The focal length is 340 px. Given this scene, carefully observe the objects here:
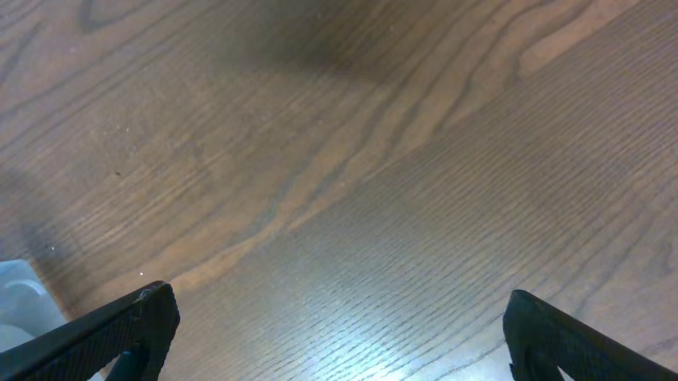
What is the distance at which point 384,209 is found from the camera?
0.896ft

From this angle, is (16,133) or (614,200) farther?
(16,133)

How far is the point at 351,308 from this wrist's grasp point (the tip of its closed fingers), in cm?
19.2

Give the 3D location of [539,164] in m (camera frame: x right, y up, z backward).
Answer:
(0.154, 0.019, -0.259)

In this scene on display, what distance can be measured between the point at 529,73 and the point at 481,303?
0.180 meters

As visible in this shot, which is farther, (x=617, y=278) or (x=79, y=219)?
(x=79, y=219)

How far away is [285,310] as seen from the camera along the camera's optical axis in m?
0.284

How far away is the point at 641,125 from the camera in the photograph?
250mm

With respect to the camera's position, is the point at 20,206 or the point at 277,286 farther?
the point at 20,206

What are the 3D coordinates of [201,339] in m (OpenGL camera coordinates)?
(-0.115, -0.129, -0.293)

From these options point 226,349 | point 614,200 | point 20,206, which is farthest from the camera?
point 20,206

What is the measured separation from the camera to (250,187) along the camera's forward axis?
11.29 inches

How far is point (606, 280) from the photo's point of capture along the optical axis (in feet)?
0.831

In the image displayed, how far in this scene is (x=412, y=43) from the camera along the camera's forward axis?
10.62 inches

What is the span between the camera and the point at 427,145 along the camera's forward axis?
26.9cm

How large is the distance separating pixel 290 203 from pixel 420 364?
6.46 inches

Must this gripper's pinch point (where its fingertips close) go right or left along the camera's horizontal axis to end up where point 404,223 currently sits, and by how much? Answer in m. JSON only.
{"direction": "right", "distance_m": 0.054}

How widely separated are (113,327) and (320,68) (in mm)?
245

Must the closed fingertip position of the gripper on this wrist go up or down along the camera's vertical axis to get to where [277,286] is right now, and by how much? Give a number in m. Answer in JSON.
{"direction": "down", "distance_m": 0.046}

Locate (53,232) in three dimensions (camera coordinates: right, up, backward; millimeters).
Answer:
(-257, -39, -310)

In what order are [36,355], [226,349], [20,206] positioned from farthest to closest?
[20,206], [226,349], [36,355]

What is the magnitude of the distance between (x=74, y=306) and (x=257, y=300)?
0.567ft

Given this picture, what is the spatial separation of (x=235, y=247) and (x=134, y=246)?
0.094m

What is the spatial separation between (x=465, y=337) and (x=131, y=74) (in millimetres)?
355

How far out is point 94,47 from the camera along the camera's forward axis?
0.996 feet

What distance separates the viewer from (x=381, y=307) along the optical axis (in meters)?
0.274

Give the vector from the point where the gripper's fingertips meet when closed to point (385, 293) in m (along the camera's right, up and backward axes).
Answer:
(0.039, -0.048, -0.179)
